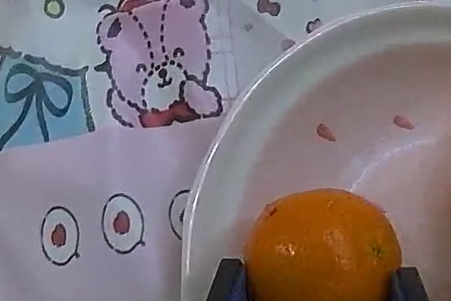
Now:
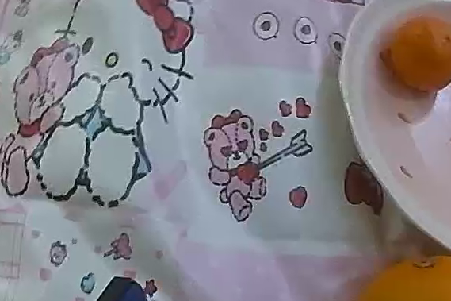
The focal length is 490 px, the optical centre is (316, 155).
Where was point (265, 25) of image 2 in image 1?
[57, 235]
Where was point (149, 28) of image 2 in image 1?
out of view
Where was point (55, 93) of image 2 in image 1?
out of view
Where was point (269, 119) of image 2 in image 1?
out of view
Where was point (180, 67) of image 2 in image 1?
out of view
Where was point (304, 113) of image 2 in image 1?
out of view
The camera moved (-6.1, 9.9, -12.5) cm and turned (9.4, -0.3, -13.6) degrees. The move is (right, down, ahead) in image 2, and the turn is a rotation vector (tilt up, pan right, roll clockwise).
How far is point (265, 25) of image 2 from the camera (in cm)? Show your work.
Match in image 1: (57, 235)
Lens distortion: too large to triangulate
Depth by eye ≈ 26.4 cm
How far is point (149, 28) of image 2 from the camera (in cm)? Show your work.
Match in image 1: out of view, so can't triangulate
Depth by eye ≈ 23.5 cm
